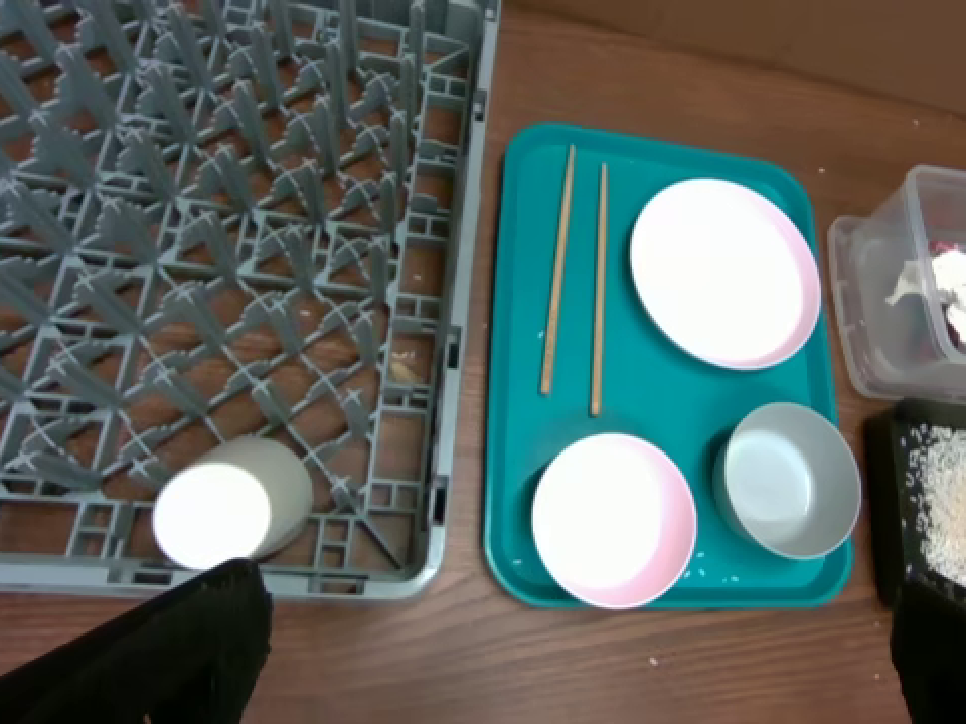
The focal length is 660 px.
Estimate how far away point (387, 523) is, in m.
0.450
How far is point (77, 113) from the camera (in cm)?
48.2
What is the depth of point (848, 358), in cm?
60.7
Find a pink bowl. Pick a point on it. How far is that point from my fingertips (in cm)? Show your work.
Where the fingertips would meet: at (577, 594), depth ≈ 9.5 cm
Pink bowl: at (614, 513), depth ≈ 47.9 cm
Forward = object depth − fingertip depth = 47.9 − 9.5 = 38.4 cm
Right of the fingertips ≈ 2.4 cm
Down from the fingertips ≈ 7.6 cm
Distance = √(forward² + right² + down²) = √(38.4² + 2.4² + 7.6²) = 39.2 cm
